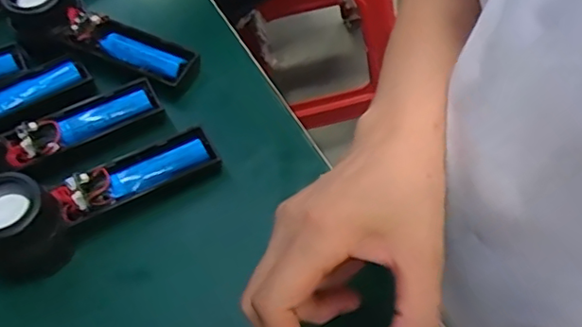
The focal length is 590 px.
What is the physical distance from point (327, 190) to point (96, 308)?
0.191 meters

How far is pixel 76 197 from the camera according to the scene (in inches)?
15.44

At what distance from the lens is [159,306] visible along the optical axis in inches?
15.29

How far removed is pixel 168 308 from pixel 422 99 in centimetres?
21.1

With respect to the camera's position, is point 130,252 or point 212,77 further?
point 212,77

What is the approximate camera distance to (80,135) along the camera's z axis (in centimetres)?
43.9

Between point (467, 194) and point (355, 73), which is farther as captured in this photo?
point (355, 73)

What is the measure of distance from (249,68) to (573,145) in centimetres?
29.9

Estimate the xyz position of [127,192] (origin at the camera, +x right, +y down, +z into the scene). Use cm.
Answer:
(-11.1, 2.0, 40.9)

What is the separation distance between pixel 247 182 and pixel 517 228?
20.7 centimetres

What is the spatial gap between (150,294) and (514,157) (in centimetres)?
24.8

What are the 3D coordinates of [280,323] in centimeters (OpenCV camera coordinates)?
(-0.5, 7.3, 26.7)

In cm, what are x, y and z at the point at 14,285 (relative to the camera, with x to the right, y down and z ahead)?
(-18.2, 8.1, 40.2)

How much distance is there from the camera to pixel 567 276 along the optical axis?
0.252 meters

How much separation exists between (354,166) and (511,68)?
0.092 m

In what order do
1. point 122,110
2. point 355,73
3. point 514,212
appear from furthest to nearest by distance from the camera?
1. point 355,73
2. point 122,110
3. point 514,212

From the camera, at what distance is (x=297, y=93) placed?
53.62 inches

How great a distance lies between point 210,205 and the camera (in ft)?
1.368

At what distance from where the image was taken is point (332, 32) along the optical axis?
145.7 cm

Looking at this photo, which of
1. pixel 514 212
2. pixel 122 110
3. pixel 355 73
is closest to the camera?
pixel 514 212

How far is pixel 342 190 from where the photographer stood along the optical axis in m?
0.288

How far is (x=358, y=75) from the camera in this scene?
4.463ft

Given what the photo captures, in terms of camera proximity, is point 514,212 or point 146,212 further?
point 146,212
